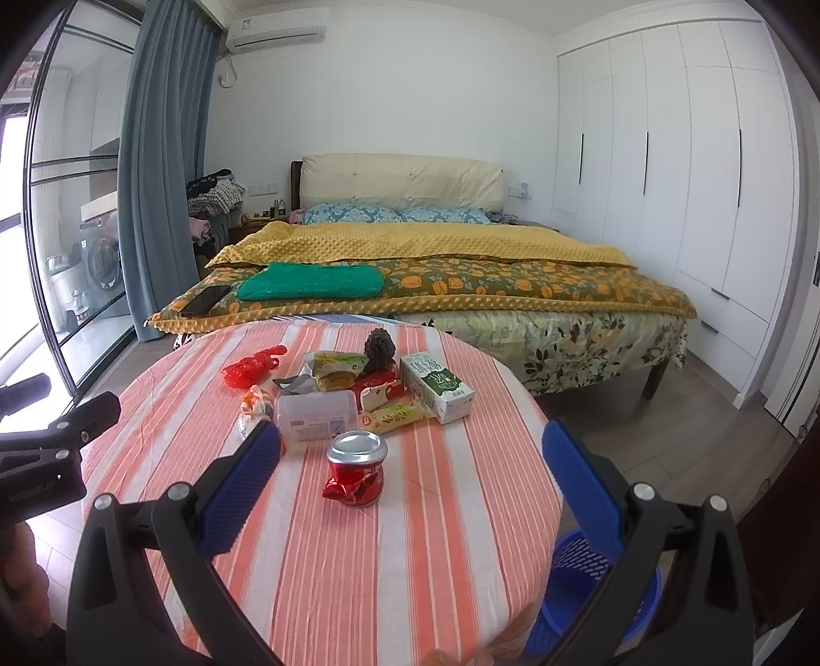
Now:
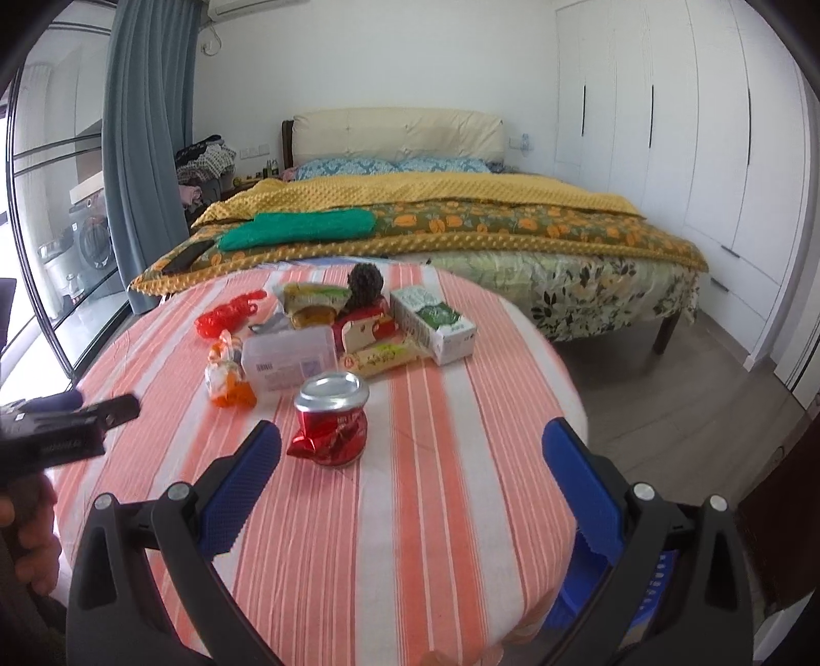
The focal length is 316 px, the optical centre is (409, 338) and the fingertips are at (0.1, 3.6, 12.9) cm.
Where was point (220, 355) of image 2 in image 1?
[252, 408]
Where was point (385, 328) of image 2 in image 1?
[396, 390]
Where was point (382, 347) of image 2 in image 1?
[394, 408]
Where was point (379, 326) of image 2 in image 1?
[391, 389]
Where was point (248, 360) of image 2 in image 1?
[283, 417]
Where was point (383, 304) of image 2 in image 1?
[394, 369]
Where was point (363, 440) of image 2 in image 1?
[380, 486]
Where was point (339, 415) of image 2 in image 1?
[364, 467]
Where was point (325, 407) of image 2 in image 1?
[352, 460]
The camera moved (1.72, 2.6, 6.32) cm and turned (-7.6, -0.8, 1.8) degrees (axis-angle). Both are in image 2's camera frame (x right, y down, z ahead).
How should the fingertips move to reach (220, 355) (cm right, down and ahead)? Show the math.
In image 1: (252, 408)
Lens distortion: too large to triangulate
Estimated depth ≈ 29.7 cm
Right of the camera ≈ -20.5 cm
Down from the camera ≈ 1.9 cm
From the fingertips = (right, down, depth) - fingertips = (-20.5, 1.9, 29.7) - (0.1, 3.6, 12.9) = (-20.6, -1.7, 16.8) cm
Between the fingers? no
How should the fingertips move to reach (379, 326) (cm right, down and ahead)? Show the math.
In image 1: (391, 389)
Lens distortion: small
Without the rotation = (391, 389) rotated by (7.6, 0.8, -1.8) degrees = (397, 347)
Disparity in y = 347 - 326 = 21 px
Pixels from centre = 347 - 338 = 9 px
Depth = (focal length · move down - pixels from centre · move ahead) / disparity = (316 · 2.6 - 9 · 6.32) / 21 = (821.6 - 56.88) / 21 = 764.72 / 21 = 36.4 cm
Right of the camera = (x - centre x) · depth / focal length = (379 - 409) · 36.4 / 316 = -3.5 cm
Down from the camera = (y - centre y) · depth / focal length = (326 - 338) · 36.4 / 316 = -1.4 cm
From the fingertips = (right, down, depth) - fingertips = (-3.5, -1.4, 36.4) - (0.1, 3.6, 12.9) = (-3.6, -5.0, 23.5) cm
Between the fingers? no
